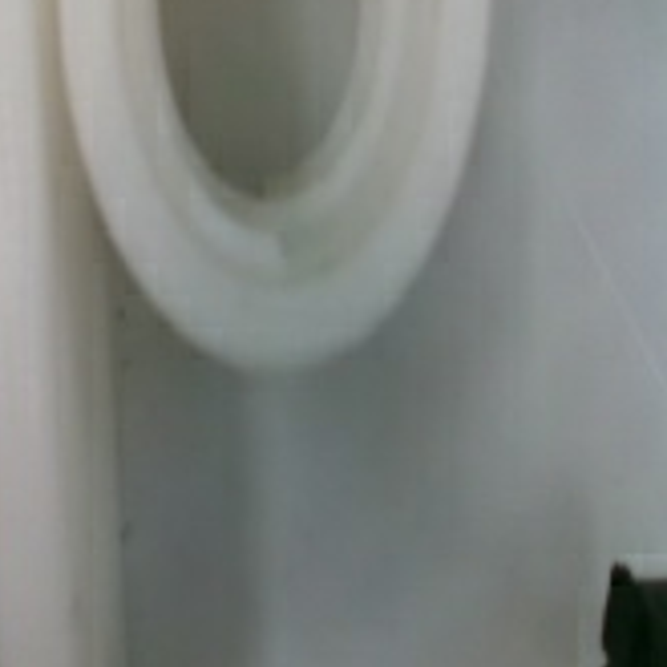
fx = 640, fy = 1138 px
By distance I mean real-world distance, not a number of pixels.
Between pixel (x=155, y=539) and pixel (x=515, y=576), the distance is 5 cm.
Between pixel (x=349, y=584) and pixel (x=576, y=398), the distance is 3 cm.
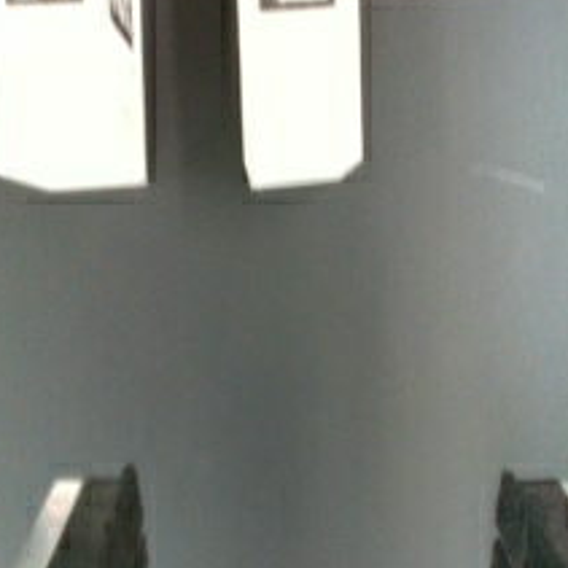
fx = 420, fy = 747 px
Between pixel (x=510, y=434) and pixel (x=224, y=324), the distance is 10 cm.
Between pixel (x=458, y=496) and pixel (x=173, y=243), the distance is 11 cm.
